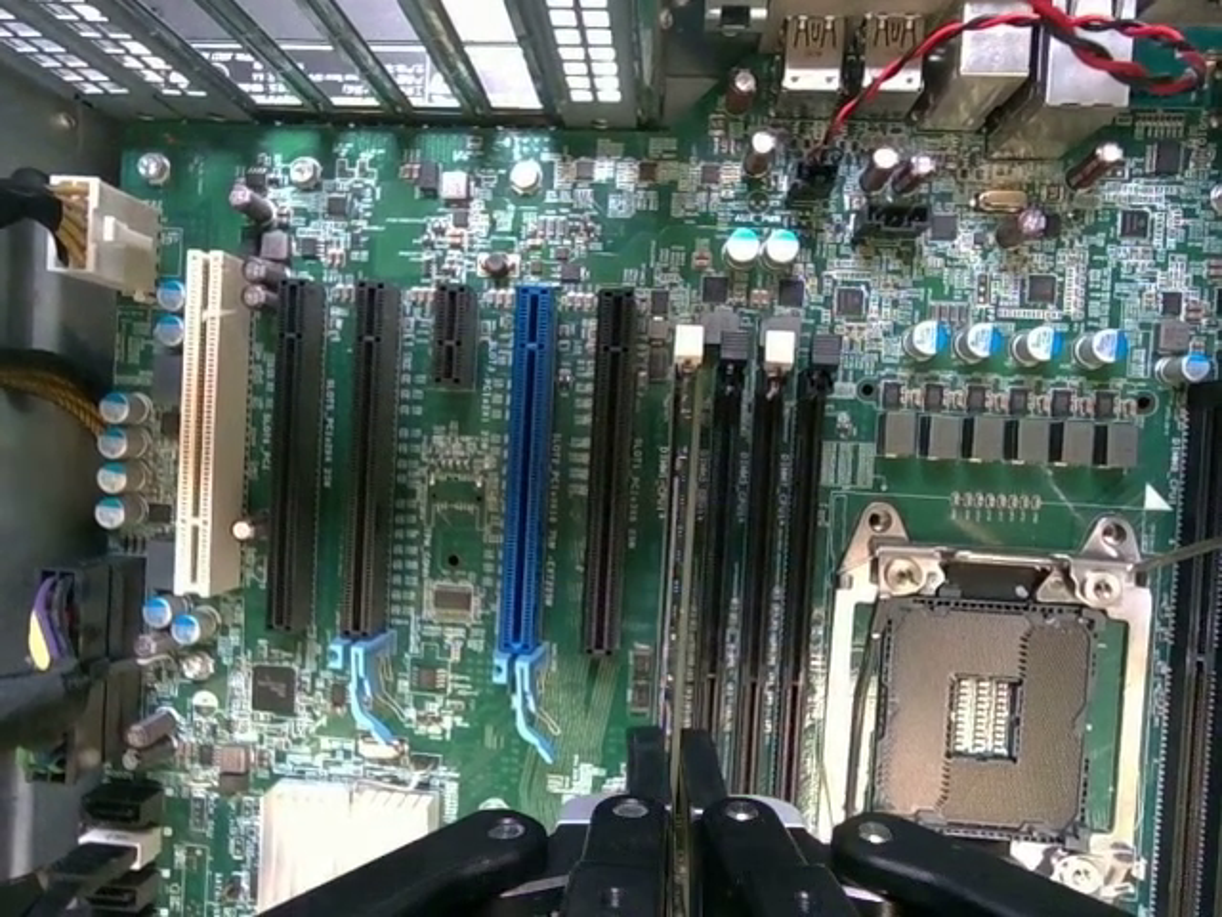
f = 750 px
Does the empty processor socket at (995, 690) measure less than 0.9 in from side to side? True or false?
False.
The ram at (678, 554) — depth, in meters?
About 0.190 m.
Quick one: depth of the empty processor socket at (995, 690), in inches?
About 7.3 in.
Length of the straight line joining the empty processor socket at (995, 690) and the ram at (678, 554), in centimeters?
About 8.5 cm.
